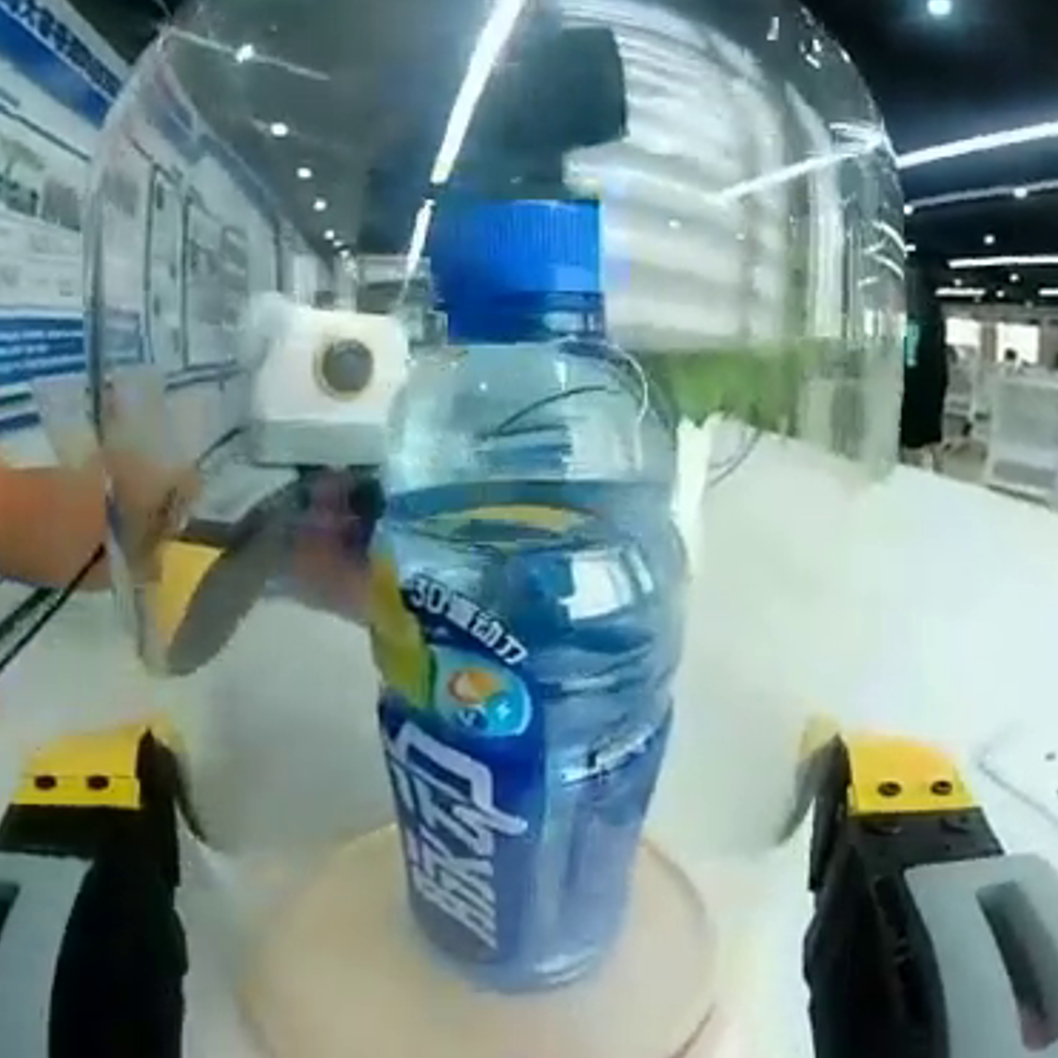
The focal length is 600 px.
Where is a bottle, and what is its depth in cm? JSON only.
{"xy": [531, 554], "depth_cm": 10.0}
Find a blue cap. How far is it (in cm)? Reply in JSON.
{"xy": [517, 263], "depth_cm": 10.3}
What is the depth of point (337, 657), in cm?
36.0
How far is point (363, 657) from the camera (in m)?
0.36
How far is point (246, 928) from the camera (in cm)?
14.9
